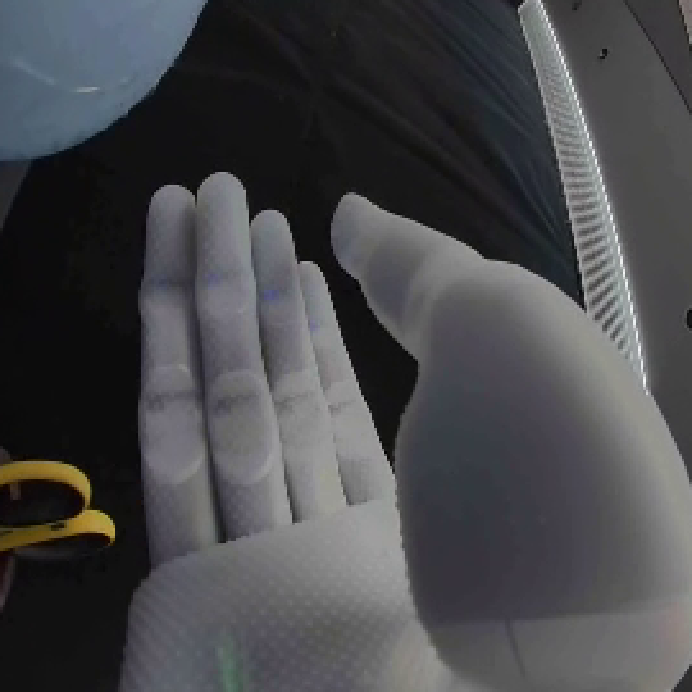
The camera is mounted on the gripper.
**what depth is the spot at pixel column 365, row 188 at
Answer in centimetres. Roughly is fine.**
87 centimeters

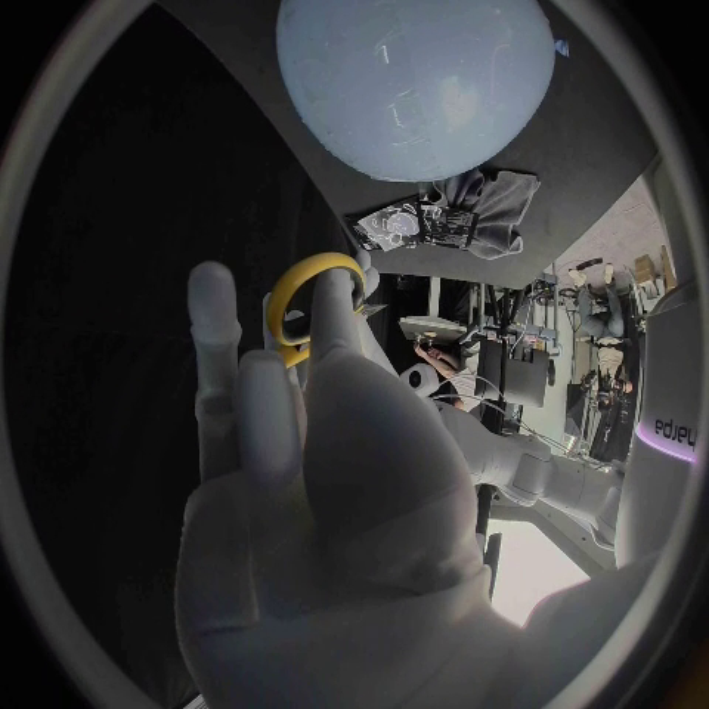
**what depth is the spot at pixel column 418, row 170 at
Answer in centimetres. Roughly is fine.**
10 centimeters

